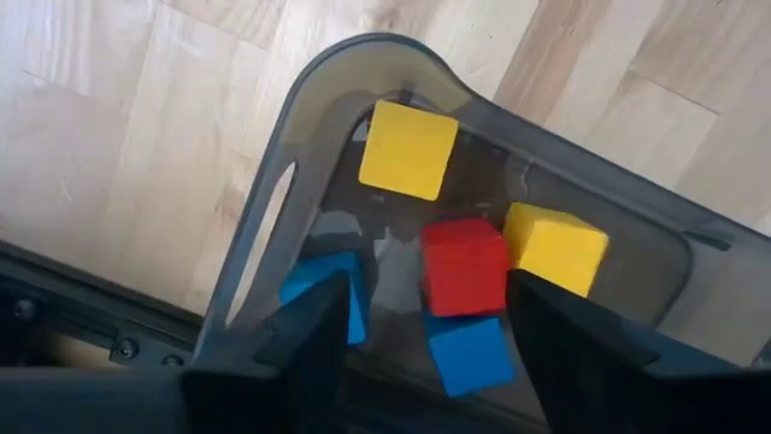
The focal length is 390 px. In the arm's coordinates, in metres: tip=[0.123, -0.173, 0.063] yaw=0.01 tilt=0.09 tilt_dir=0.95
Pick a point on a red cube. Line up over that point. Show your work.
Red cube: pixel (464, 265)
Where the gripper would land: (402, 218)
Error right in the picture ≈ 0.020 m
Error up in the picture ≈ -0.008 m
Picture right, in the arm's axes = (cos(yaw), sin(yaw)) = (cos(0.01), sin(0.01)) = (1.000, 0.010)
Picture up, in the arm's axes = (-sin(yaw), cos(yaw)) = (-0.010, 1.000)
Move = error right × picture right + error up × picture up = 0.020 × (1.000, 0.010) + (-0.008) × (-0.010, 1.000) = (0.020, -0.008) m
New position = tip + move = (0.123, -0.173) + (0.020, -0.008) = (0.143, -0.181) m
Distance to move = √(0.020² + (-0.008)²) = 0.022 m
Lined up before moving (within 0.02 m)? 0.022 ≥ 0.02, so no
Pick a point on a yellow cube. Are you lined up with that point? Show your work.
Yellow cube: pixel (410, 147)
Where the gripper would land: (402, 218)
Error right in the picture ≈ -0.001 m
Error up in the picture ≈ 0.035 m
Picture right, in the arm's axes = (cos(yaw), sin(yaw)) = (cos(0.01), sin(0.01)) = (1.000, 0.010)
Picture up, in the arm's axes = (-sin(yaw), cos(yaw)) = (-0.010, 1.000)
Move = error right × picture right + error up × picture up = -0.001 × (1.000, 0.010) + 0.035 × (-0.010, 1.000) = (-0.001, 0.035) m
New position = tip + move = (0.123, -0.173) + (-0.001, 0.035) = (0.122, -0.138) m
Distance to move = √((-0.001)² + 0.035²) = 0.035 m
Lined up (within 0.02 m)? 0.035 ≥ 0.02, so no
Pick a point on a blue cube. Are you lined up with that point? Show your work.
Blue cube: pixel (469, 353)
Where the gripper would land: (402, 218)
Error right in the picture ≈ 0.024 m
Error up in the picture ≈ -0.046 m
Picture right, in the arm's axes = (cos(yaw), sin(yaw)) = (cos(0.01), sin(0.01)) = (1.000, 0.010)
Picture up, in the arm's axes = (-sin(yaw), cos(yaw)) = (-0.010, 1.000)
Move = error right × picture right + error up × picture up = 0.024 × (1.000, 0.010) + (-0.046) × (-0.010, 1.000) = (0.024, -0.046) m
New position = tip + move = (0.123, -0.173) + (0.024, -0.046) = (0.147, -0.219) m
Distance to move = √(0.024² + (-0.046)²) = 0.052 m
Lined up (within 0.02 m)? 0.052 ≥ 0.02, so no
